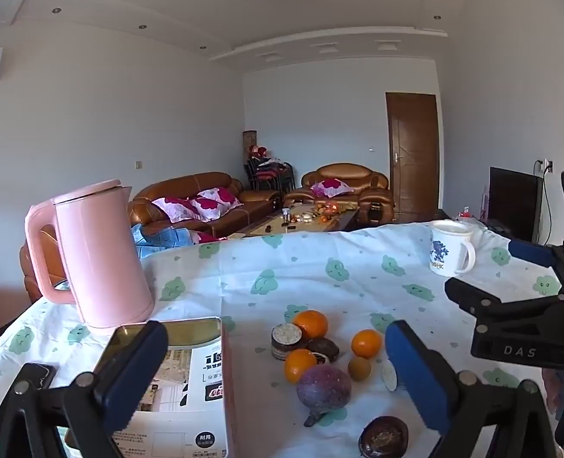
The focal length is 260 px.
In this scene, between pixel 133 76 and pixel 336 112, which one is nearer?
pixel 133 76

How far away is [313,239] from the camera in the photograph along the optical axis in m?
0.548

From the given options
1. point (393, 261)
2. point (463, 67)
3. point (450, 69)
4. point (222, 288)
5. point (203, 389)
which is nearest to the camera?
point (203, 389)

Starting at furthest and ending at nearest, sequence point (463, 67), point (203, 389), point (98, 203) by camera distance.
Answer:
point (463, 67) → point (98, 203) → point (203, 389)

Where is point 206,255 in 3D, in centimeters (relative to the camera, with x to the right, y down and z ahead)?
(-15.1, 5.2, 50.8)

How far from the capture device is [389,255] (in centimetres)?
52.9

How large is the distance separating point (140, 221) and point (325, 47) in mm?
3661

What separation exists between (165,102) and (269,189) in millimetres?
2127

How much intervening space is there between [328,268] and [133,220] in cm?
234.7

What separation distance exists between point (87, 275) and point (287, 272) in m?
0.355

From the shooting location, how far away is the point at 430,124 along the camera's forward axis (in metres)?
3.632

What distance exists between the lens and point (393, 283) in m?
0.445

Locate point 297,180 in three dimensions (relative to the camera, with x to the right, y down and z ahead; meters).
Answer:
(0.270, -0.861, 4.605)

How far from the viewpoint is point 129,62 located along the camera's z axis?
2242 mm

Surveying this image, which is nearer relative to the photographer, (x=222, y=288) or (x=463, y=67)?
(x=222, y=288)

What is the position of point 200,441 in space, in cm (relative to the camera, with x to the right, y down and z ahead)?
(-7.4, 19.1, 17.2)

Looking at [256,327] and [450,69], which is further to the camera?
[450,69]

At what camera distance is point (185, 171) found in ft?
11.008

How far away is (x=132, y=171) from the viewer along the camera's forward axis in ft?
8.374

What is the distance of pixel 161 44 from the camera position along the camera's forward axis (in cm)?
261.2

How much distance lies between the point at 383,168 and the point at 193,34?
11.668 ft

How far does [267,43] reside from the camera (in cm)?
326.4

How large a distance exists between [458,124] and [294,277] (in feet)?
12.559
